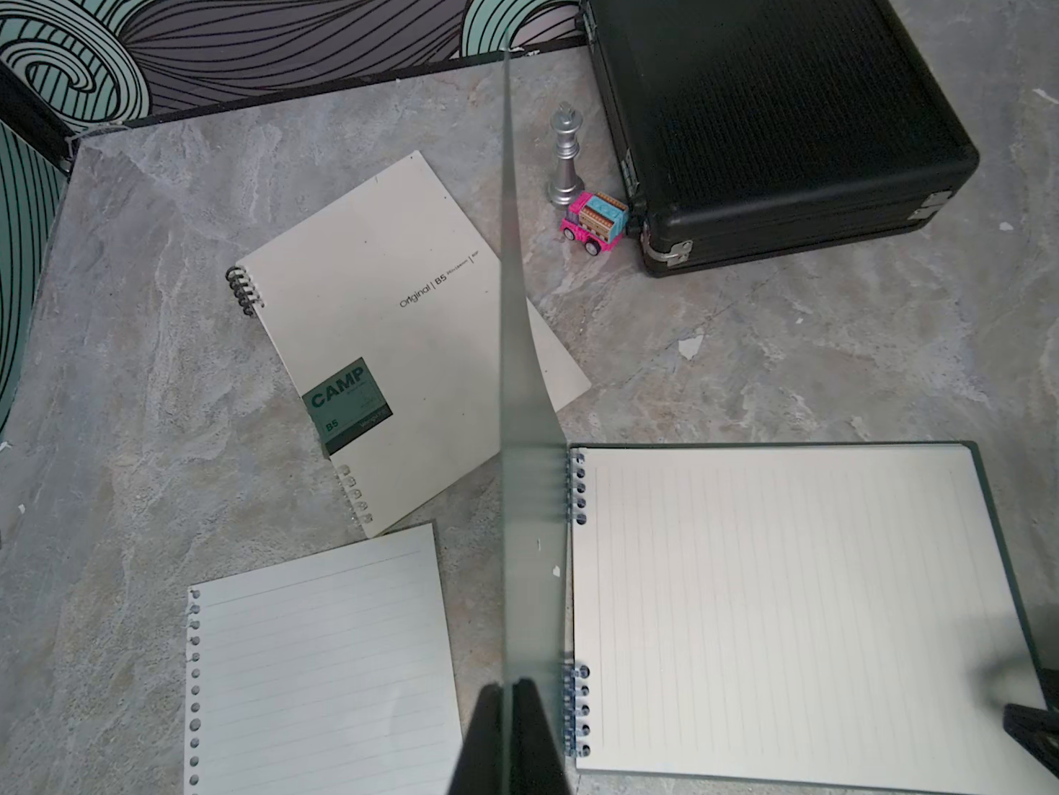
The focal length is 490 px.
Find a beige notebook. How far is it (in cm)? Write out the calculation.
Position in the image: (370, 292)
Opposite edges: (303, 399), (497, 281)
Apparent size = sqrt((497 - 303)^2 + (399 - 281)^2) = 227 px
Actual size ≈ 17.5 cm
Distance from the camera = focal length * actual size / apparent size = 490 * 17.5 / 227 = 37.8 cm
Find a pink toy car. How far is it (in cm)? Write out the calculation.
Position in the image: (596, 217)
Opposite edges: (569, 205), (621, 238)
Apparent size = sqrt((621 - 569)^2 + (238 - 205)^2) = 62 px
Actual size ≈ 4.7 cm
Distance from the camera = focal length * actual size / apparent size = 490 * 4.7 / 62 = 37.1 cm
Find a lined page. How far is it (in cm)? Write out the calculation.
Position in the image: (322, 728)
Opposite edges: (186, 687), (452, 684)
Apparent size = sqrt((452 - 186)^2 + (687 - 684)^2) = 266 px
Actual size ≈ 17.6 cm
Distance from the camera = focal length * actual size / apparent size = 490 * 17.6 / 266 = 32.4 cm
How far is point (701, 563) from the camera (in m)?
0.31
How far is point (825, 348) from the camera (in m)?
0.34
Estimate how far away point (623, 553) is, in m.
0.31
